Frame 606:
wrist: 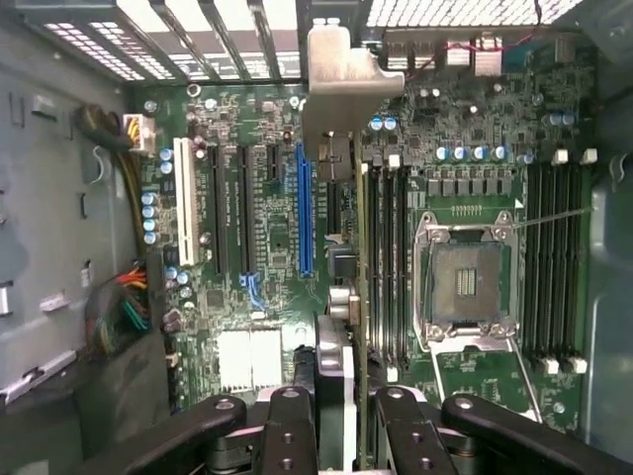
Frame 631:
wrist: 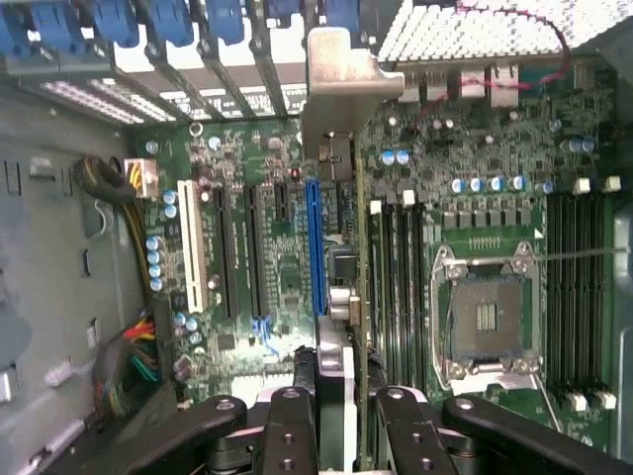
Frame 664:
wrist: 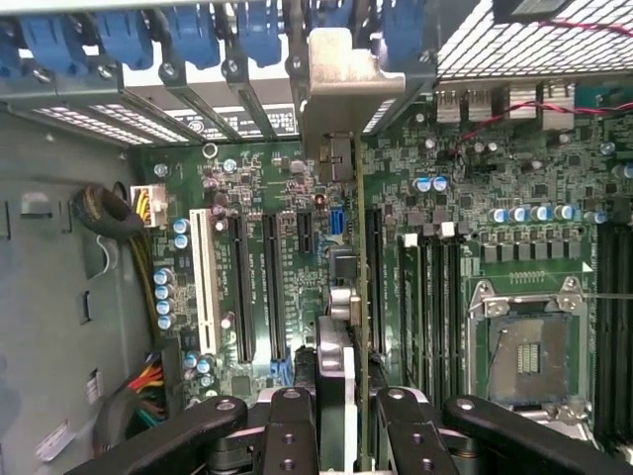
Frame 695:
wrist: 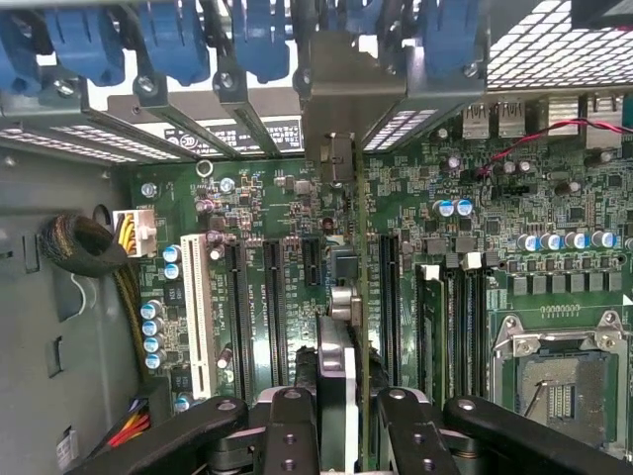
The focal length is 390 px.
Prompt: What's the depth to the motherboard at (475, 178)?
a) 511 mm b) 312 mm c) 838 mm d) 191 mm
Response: d

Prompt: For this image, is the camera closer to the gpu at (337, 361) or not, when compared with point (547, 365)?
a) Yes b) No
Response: a

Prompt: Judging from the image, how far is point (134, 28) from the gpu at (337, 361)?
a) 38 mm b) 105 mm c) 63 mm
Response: b

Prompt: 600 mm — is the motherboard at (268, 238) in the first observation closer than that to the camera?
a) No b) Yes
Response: b

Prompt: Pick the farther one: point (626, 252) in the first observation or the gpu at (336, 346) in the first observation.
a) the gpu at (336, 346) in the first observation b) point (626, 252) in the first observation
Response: b

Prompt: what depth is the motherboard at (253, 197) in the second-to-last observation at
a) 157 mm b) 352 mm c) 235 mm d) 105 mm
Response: c

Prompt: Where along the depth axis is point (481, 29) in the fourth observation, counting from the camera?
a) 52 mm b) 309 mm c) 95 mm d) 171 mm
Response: c

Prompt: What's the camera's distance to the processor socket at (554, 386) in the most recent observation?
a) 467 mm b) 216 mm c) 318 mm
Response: b

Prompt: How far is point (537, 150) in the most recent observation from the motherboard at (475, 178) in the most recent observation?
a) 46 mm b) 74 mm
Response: a

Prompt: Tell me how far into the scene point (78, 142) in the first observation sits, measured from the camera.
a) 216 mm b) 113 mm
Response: a

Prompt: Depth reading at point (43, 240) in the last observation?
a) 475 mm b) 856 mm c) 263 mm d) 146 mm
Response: d

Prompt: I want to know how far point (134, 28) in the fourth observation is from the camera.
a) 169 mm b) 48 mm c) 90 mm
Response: c

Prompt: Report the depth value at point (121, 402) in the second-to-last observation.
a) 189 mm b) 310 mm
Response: a

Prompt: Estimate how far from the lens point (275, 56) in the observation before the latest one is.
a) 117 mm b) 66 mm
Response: a

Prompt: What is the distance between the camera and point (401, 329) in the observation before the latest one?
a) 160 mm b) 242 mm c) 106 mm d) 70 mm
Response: b

